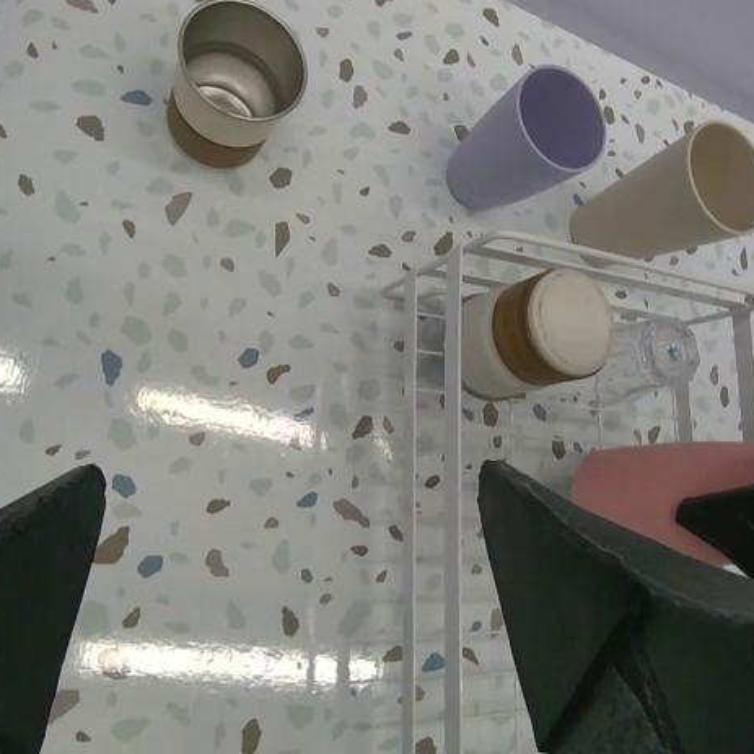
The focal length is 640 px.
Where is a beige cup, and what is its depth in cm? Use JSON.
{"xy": [676, 192], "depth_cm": 44.8}
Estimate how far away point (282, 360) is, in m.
0.437
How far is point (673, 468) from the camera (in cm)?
34.7
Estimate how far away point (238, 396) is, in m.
0.422
